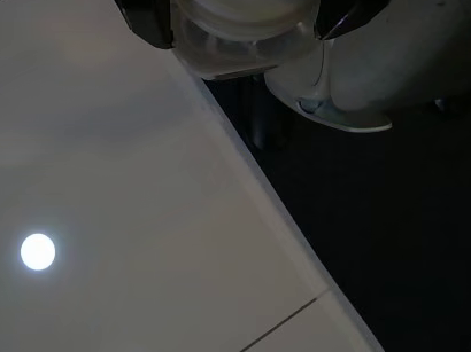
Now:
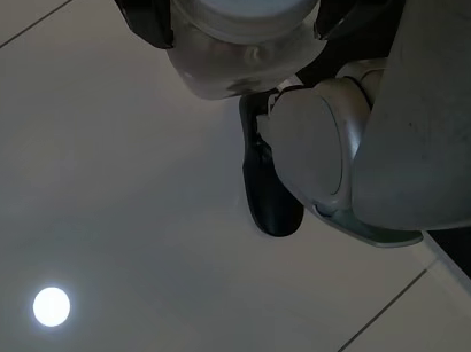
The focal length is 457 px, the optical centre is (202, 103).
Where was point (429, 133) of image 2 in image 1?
moved
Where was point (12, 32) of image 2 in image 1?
out of view
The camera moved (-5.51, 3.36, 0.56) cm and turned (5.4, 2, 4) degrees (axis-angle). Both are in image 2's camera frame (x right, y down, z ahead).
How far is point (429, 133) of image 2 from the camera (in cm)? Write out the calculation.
Same point in image 1: it moved, so can't triangulate
Estimated depth ≈ 14.7 cm
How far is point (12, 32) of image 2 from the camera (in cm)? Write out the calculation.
Same point in image 1: out of view, so can't triangulate
Estimated depth ≈ 60.1 cm
